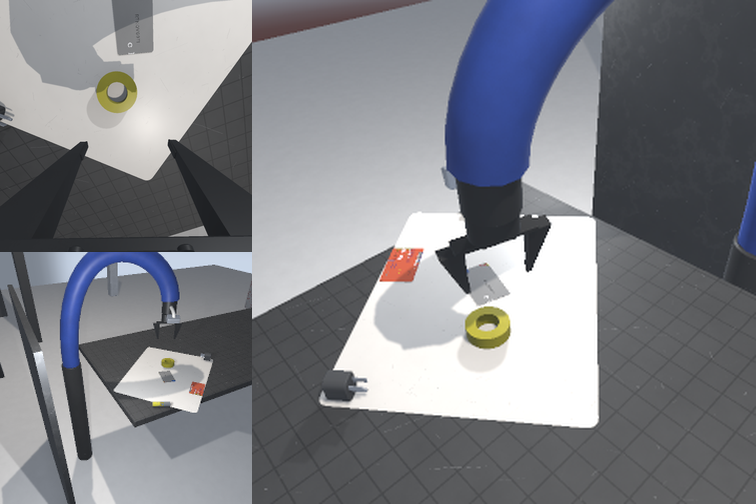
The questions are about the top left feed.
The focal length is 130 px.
Measured from the camera, the card at (133, 26) is 18.4 centimeters away.
The distance from the camera to the spot at pixel (128, 44) is 19.1 centimeters.
Of the spot at pixel (101, 181) and the spot at pixel (171, 1), the shallower in depth is the spot at pixel (171, 1).
From the viewpoint of this photo, the spot at pixel (120, 185) is 28.0 centimeters away.
